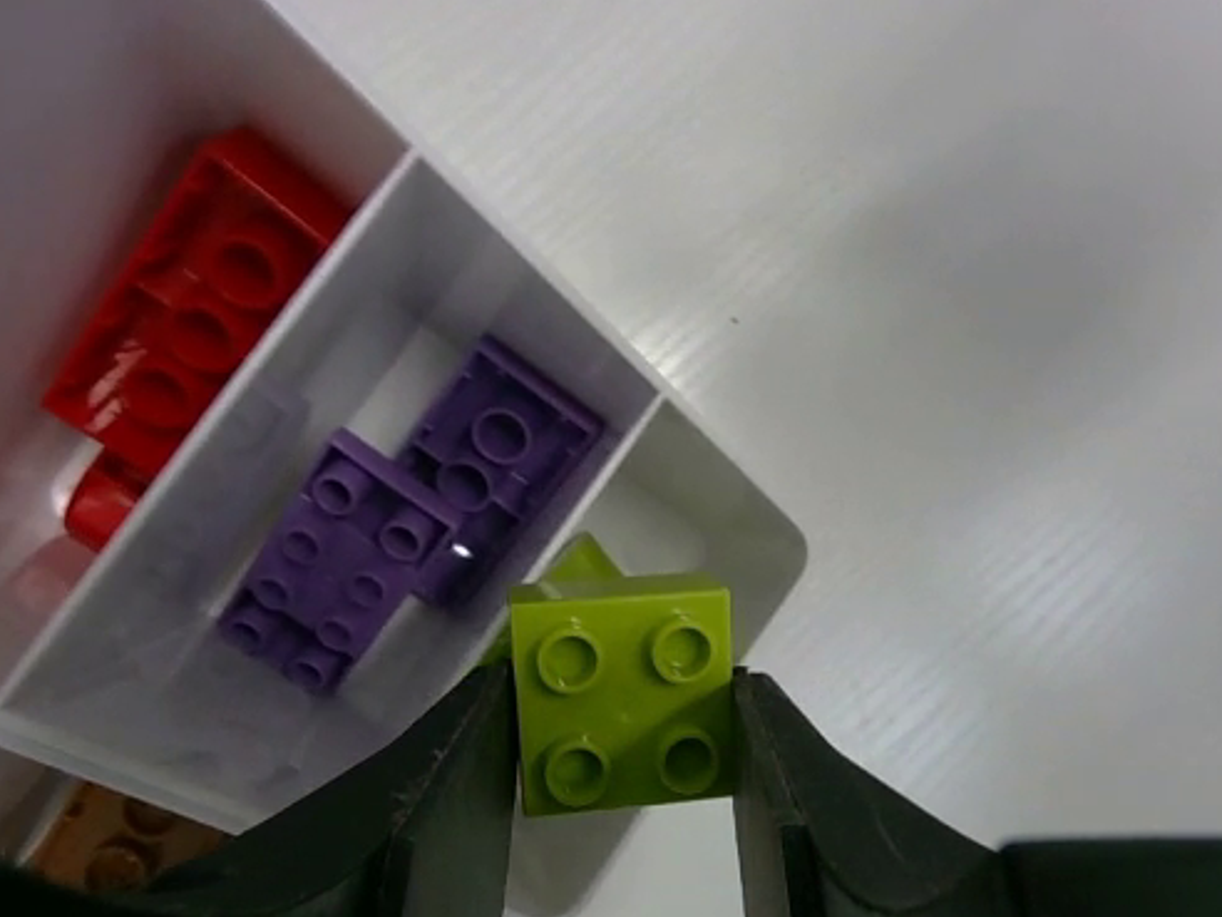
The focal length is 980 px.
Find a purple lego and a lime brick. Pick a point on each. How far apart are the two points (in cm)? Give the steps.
Purple lego: pixel (353, 540), depth: about 20.5 cm
Lime brick: pixel (619, 659), depth: about 14.0 cm
Offset in the image plane: about 6.2 cm
Depth offset = 20.5 - 14.0 = 6.5 cm
Distance = sqrt(offset in the image plane^2 + depth offset^2) = sqrt(6.2^2 + 6.5^2) = 9.0 cm
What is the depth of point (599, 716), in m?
0.140
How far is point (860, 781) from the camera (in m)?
0.097
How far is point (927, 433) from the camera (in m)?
0.274
